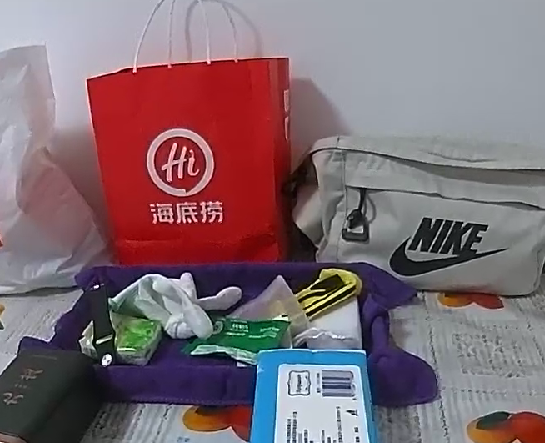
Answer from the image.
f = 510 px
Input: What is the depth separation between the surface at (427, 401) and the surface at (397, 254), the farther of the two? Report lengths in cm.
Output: About 17.2 centimeters.
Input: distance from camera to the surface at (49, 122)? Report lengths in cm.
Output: About 61.3 centimeters.
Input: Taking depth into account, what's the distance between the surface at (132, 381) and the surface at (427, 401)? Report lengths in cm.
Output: About 26.7 centimeters.
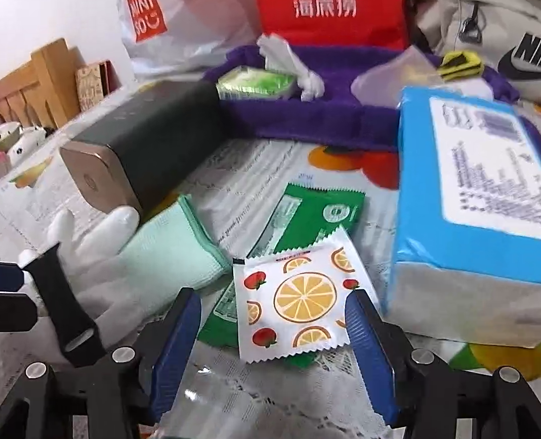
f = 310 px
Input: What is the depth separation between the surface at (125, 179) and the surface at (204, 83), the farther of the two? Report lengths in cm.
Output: About 5.2 centimeters.
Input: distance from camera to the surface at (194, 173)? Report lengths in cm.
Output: About 25.3 centimeters.
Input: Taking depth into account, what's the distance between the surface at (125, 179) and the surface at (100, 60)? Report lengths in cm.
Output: About 82.9 centimeters.
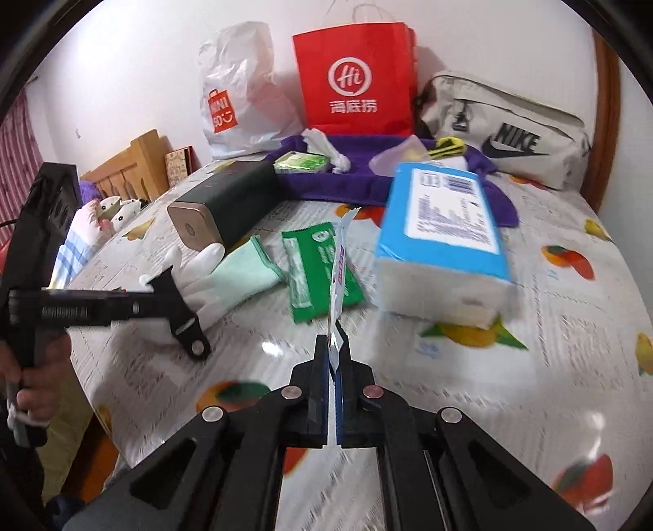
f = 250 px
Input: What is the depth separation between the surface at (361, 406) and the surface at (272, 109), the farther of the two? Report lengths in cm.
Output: About 36.1 centimeters.
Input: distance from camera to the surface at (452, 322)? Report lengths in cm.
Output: About 16.6 centimeters.
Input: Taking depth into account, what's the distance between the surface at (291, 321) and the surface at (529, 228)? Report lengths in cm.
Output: About 30.1 centimeters.
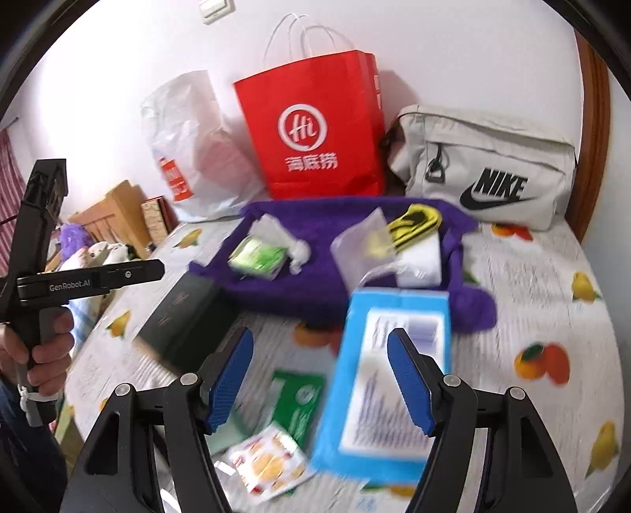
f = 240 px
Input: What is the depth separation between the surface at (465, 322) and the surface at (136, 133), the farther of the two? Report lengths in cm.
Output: About 35.9 centimeters.
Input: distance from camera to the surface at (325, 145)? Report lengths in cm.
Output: About 36.6 centimeters.
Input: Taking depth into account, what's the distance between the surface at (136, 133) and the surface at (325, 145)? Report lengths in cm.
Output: About 74.3 centimeters.
